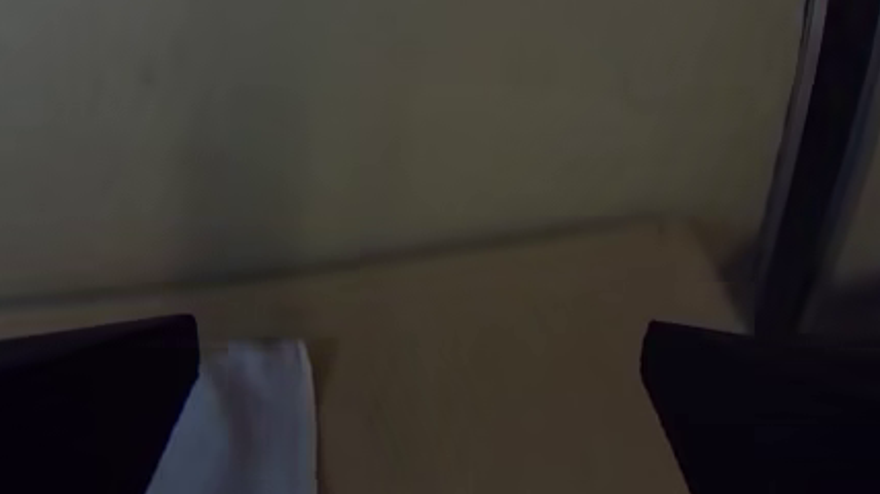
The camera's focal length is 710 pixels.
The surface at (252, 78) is 0.160 meters above the tabletop.
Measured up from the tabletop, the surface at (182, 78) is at 0.168 meters.
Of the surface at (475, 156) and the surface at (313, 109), the surface at (475, 156) is lower.
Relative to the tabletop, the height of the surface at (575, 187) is 0.034 meters.
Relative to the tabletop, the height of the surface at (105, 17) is 0.222 meters.
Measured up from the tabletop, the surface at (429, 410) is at 0.000 meters.
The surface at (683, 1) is 0.180 meters above the tabletop.
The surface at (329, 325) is 0.000 meters above the tabletop.
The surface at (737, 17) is 0.165 meters above the tabletop.
